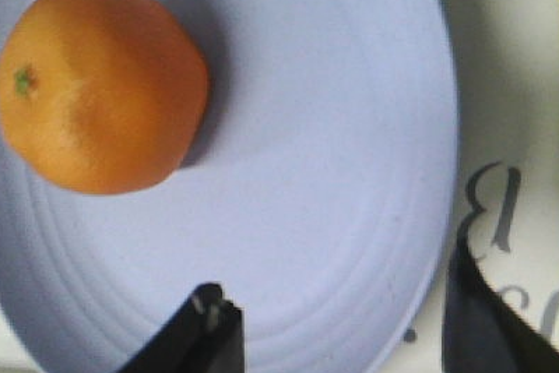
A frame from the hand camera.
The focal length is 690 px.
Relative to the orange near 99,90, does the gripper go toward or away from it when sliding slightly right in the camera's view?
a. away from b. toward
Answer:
a. away from
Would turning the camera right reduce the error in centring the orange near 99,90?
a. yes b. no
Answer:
b. no
